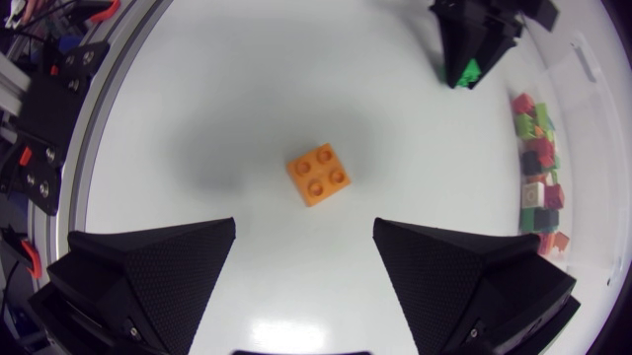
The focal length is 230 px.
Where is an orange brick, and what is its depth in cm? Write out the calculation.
Pixel: (320, 175)
Edges: (296, 186), (340, 161)
Size in pixels = sqrt((340 - 296)^2 + (186 - 161)^2) = 51 px
Real size: about 3.3 cm
Distance from the camera = focal length * real size / size in pixels = 230 * 3.3 / 51 = 14.9 cm
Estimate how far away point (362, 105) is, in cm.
18.1
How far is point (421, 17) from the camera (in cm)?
22.5
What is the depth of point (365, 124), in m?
0.178
